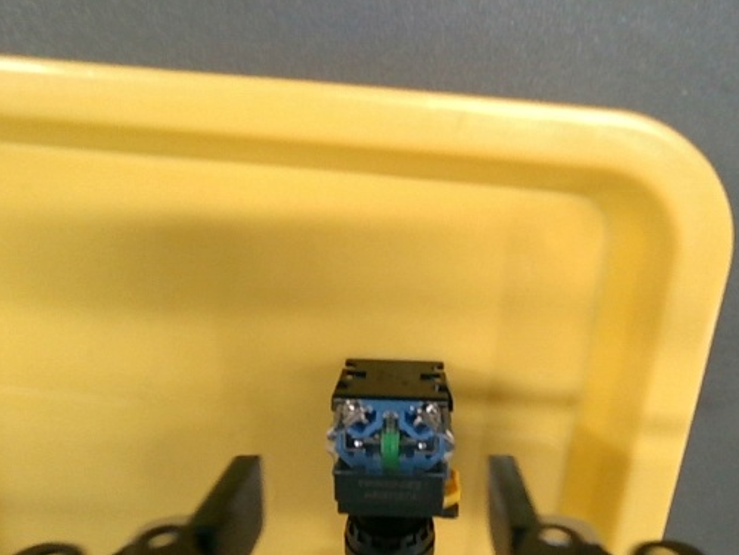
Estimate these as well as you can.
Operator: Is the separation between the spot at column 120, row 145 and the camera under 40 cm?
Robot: Yes
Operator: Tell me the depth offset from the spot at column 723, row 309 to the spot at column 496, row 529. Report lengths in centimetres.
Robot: -3.7 cm
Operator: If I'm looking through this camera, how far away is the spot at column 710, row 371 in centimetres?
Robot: 18.0 cm
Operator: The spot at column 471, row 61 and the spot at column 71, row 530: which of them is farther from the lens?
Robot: The spot at column 71, row 530
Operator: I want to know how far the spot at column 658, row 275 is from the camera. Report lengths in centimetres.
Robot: 15.3 cm
